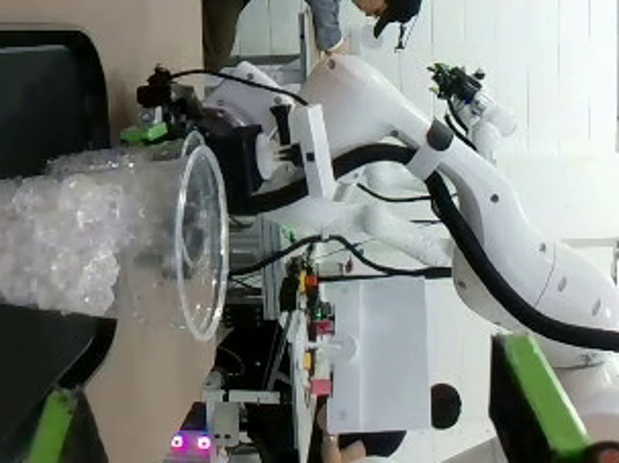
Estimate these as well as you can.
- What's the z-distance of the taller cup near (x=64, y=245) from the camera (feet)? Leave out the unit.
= 1.0
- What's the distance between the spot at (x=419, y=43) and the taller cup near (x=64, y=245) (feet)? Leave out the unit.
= 13.4
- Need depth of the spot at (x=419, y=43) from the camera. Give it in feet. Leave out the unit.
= 13.6
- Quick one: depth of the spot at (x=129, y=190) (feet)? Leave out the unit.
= 1.0
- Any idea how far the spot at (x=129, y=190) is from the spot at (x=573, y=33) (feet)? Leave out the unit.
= 13.9
